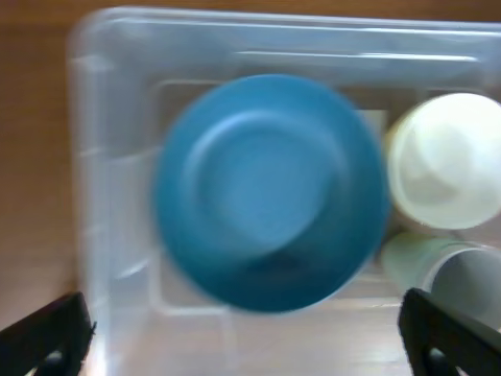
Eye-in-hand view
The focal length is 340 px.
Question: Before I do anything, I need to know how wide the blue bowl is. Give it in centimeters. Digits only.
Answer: 20

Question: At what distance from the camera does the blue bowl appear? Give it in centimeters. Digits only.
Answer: 33

